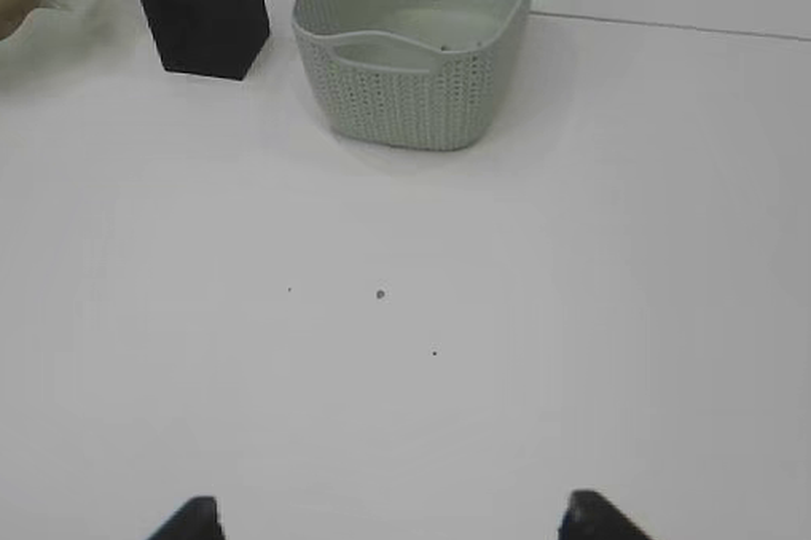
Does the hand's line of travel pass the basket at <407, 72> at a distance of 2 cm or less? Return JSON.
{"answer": false}
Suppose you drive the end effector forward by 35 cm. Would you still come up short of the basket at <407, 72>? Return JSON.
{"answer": true}
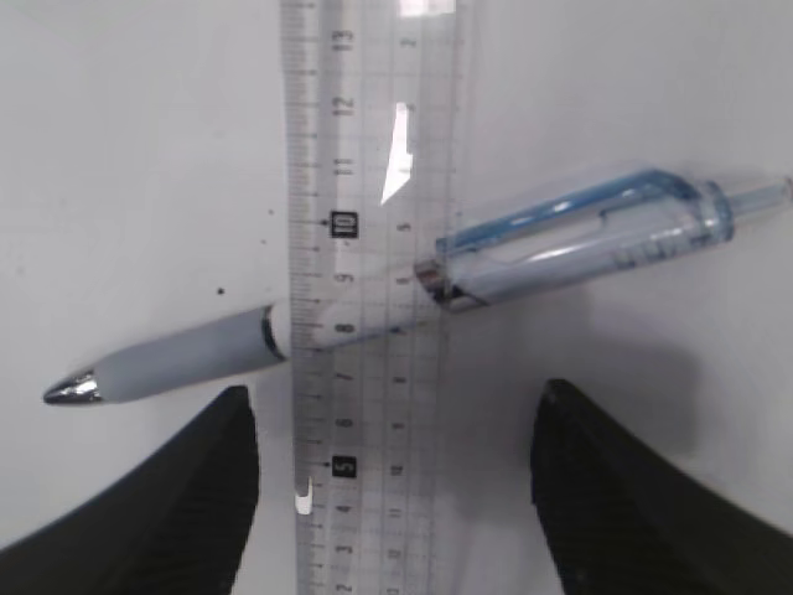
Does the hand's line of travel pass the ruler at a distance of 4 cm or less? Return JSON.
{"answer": false}
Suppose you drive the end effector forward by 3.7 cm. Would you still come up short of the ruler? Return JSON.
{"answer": false}
